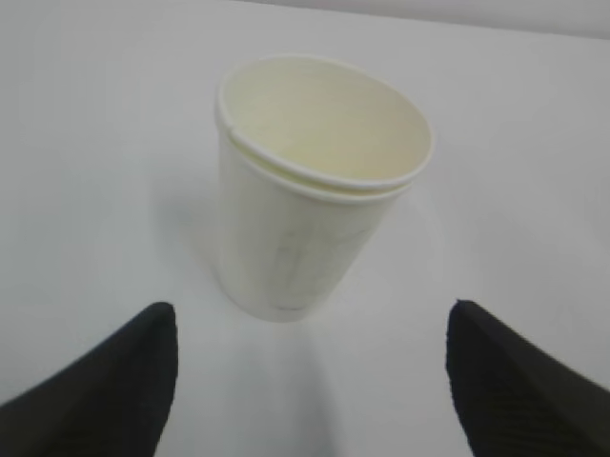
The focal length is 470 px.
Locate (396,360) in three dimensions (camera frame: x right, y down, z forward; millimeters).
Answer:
(36, 58, 185)

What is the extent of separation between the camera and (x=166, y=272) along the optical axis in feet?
0.620

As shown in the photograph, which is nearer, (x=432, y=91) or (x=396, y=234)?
(x=396, y=234)

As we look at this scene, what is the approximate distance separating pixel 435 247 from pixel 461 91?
0.618 ft

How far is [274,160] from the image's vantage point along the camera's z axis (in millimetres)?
129

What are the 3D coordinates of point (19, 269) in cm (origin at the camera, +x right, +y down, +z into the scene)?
(-10.5, 2.1, 17.5)

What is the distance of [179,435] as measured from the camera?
0.148 meters

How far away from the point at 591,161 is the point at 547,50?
204 mm

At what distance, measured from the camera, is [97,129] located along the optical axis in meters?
0.241

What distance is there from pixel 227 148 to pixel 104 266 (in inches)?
3.21

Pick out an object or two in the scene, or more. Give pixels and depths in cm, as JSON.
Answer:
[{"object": "cup", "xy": [315, 190], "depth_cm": 13.1}]

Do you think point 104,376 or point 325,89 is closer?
point 104,376

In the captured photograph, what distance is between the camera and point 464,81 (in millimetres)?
391

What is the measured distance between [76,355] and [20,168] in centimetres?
9.9

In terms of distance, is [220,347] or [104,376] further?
[220,347]

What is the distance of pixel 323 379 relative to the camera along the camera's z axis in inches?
6.78

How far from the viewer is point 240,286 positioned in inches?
6.98

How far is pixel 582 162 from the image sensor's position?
0.339 metres
